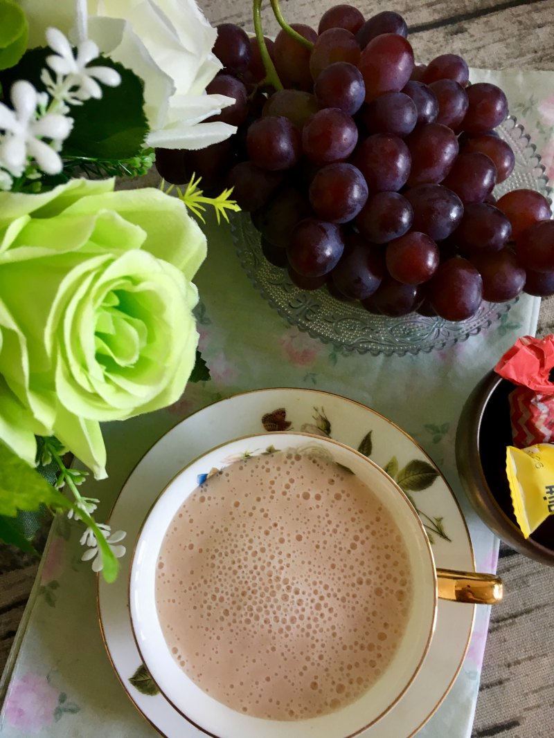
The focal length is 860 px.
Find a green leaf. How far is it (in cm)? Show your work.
Location: (110, 120)
Edges: (89, 155), (135, 75)
Size in the image = sqrt((135 - 89)**2 + (155 - 75)**2) = 92 px
Actual size ~ 2.2 cm
Distance = focal length * actual size / size in the image = 860 * 2.2 / 92 = 20.6 cm
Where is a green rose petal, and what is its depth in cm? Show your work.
Location: (161, 229)
Edges: (86, 198), (206, 254)
Size in the image = sqrt((206 - 86)**2 + (254 - 198)**2) = 132 px
Actual size ~ 3.1 cm
Distance = focal length * actual size / size in the image = 860 * 3.1 / 132 = 20.2 cm
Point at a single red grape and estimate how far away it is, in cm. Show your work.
Location: (386, 64)
Edges: (369, 102), (398, 34)
Size in the image = sqrt((398 - 369)**2 + (102 - 34)**2) = 74 px
Actual size ~ 2.3 cm
Distance = focal length * actual size / size in the image = 860 * 2.3 / 74 = 26.7 cm
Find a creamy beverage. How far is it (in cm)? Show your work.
Location: (284, 586)
Edges: (277, 451), (290, 719)
Size in the image = sqrt((290 - 277)**2 + (719 - 451)**2) = 268 px
Actual size ~ 9.4 cm
Distance = focal length * actual size / size in the image = 860 * 9.4 / 268 = 30.2 cm
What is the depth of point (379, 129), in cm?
27.6
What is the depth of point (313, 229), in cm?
27.5
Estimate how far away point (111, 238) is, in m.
0.190
